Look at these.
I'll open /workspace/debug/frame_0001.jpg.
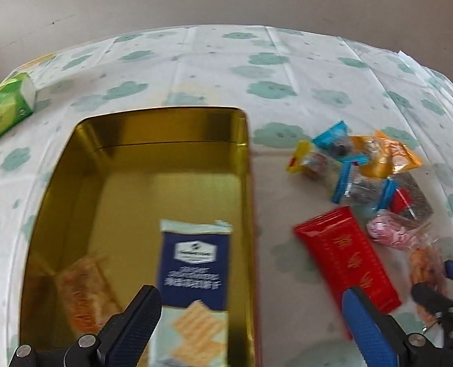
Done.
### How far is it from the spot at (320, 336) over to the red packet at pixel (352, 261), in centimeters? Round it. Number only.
7

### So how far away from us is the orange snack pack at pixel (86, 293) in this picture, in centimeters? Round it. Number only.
16

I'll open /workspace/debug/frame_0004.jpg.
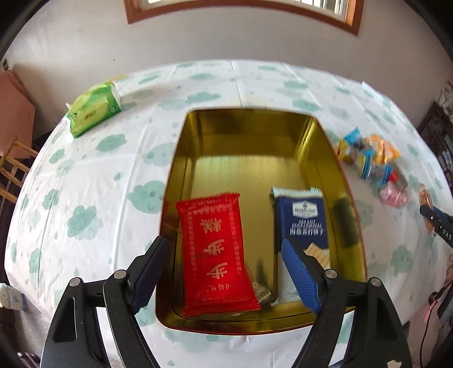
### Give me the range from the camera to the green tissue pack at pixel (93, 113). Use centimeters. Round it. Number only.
26

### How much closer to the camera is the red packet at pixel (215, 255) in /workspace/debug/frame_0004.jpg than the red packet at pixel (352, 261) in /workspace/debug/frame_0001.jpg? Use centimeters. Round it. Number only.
5

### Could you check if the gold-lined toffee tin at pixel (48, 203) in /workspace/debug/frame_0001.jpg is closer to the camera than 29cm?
Yes

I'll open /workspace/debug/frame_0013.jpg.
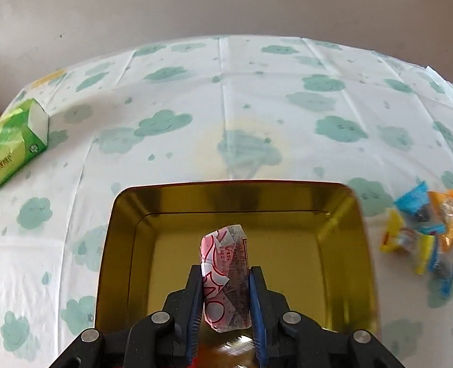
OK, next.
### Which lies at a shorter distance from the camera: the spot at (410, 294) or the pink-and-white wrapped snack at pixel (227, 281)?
pink-and-white wrapped snack at pixel (227, 281)

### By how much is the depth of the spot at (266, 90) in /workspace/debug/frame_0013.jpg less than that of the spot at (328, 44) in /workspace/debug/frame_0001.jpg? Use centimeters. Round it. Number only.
16

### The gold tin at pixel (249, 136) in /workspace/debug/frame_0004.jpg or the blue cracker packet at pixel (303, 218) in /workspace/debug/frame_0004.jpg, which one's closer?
blue cracker packet

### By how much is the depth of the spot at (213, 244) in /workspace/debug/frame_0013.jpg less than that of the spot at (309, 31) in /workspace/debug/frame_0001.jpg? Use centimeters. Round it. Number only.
91

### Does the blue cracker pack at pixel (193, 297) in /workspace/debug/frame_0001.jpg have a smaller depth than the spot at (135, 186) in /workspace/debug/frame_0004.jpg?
Yes

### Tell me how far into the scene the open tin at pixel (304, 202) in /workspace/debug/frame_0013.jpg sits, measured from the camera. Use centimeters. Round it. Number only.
18

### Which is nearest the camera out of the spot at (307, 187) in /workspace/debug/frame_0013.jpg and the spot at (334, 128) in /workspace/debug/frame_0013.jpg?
spot at (307, 187) in /workspace/debug/frame_0013.jpg

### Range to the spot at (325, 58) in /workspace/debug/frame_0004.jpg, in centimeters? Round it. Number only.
80

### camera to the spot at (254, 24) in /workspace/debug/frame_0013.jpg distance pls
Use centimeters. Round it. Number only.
89

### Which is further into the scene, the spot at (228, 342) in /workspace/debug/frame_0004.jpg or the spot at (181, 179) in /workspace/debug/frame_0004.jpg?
spot at (181, 179) in /workspace/debug/frame_0004.jpg

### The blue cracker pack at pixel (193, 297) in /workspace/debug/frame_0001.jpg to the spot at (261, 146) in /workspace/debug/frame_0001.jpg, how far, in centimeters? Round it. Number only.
17

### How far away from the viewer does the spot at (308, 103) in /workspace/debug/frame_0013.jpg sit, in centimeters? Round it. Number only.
28

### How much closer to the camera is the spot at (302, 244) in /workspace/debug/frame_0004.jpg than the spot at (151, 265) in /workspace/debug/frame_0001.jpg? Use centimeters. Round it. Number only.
4

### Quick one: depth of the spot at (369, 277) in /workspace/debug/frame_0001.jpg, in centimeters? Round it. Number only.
17

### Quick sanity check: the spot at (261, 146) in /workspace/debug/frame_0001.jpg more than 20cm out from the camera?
Yes

